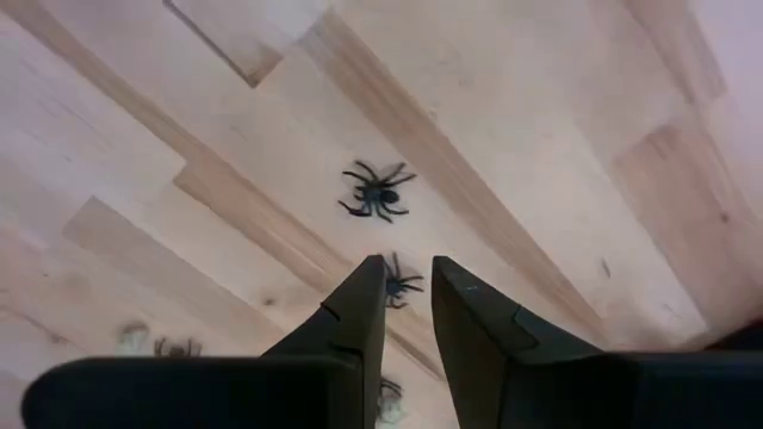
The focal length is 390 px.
remaining TCP advance to the dark spider @ [377, 196]? Tell me briefly.
Approximately 2.8 inches.
which direction should the robot hand go, and how much, to face the dark spider @ [377, 196] straight on
Answer in a sentence.
Translate 0.5 inches left and 0.0 inches up.
